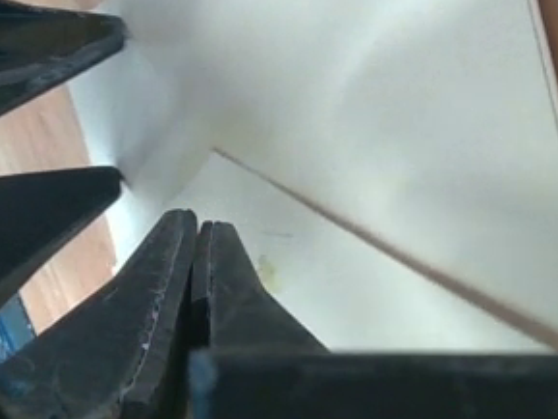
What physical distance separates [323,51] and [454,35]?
37mm

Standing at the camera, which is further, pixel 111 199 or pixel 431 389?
pixel 111 199

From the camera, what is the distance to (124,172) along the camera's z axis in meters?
0.290

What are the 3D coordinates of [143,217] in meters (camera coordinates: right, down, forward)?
(-0.048, 0.002, 0.289)

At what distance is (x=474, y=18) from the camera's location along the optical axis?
0.139m

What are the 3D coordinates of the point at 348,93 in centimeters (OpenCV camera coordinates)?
(1.4, -2.4, 17.2)

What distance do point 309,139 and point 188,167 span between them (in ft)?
0.221

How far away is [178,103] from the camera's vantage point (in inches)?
9.35

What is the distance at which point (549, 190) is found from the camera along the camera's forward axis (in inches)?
5.45

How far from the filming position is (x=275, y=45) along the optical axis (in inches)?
7.41

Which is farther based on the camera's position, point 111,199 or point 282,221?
point 111,199

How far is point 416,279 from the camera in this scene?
17.2cm

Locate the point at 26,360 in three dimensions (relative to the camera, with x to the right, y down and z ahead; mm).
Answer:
(-26, 15, 85)

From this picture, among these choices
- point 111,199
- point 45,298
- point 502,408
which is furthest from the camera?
point 45,298

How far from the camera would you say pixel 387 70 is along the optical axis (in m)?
0.160

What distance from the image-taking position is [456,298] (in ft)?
0.538

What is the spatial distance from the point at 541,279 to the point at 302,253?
7.3 cm

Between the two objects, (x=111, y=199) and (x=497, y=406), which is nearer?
(x=497, y=406)

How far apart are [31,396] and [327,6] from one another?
11.6 centimetres

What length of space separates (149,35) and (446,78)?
11.7cm

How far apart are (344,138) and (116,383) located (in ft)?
0.360

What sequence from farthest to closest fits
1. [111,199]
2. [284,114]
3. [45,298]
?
[45,298] > [111,199] > [284,114]

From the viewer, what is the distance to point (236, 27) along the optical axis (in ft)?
0.654
